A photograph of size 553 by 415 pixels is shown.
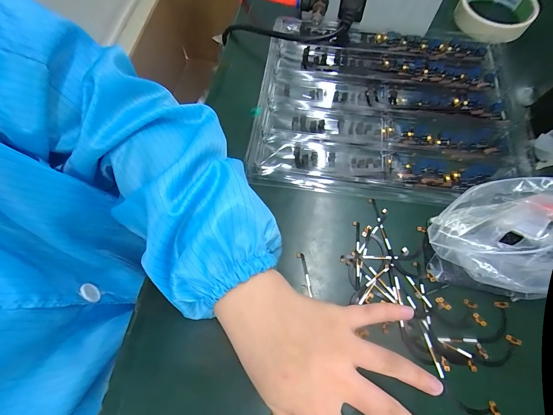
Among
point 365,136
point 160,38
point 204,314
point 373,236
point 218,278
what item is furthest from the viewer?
point 160,38

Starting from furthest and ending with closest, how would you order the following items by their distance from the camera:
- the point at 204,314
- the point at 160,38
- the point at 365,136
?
the point at 160,38 > the point at 365,136 > the point at 204,314

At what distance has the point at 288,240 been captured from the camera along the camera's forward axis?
9.95 inches

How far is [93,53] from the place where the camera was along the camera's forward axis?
21.6cm

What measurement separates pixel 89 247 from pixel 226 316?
0.499 feet

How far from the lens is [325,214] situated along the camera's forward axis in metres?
0.260

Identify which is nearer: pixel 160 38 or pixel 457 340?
pixel 457 340

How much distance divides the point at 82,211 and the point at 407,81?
0.346 metres

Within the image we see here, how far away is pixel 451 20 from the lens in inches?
13.15

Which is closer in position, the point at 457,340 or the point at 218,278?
the point at 218,278

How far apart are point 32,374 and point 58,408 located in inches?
1.29

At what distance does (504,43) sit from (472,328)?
0.344 meters

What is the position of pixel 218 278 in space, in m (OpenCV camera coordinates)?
(-0.039, 0.047, 0.180)

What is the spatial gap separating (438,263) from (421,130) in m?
0.138

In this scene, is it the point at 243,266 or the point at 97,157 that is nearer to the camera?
the point at 243,266

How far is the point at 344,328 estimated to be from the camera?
0.196 meters

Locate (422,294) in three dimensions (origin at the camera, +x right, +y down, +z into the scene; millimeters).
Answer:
(125, 74, 231)

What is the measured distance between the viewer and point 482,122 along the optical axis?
0.283 metres

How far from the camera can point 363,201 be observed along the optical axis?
0.866 feet

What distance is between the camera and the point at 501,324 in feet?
0.735

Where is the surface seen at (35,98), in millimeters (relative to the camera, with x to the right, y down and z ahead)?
(-159, -72, 178)

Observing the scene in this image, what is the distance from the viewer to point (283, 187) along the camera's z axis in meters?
0.271

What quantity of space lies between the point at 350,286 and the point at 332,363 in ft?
0.231
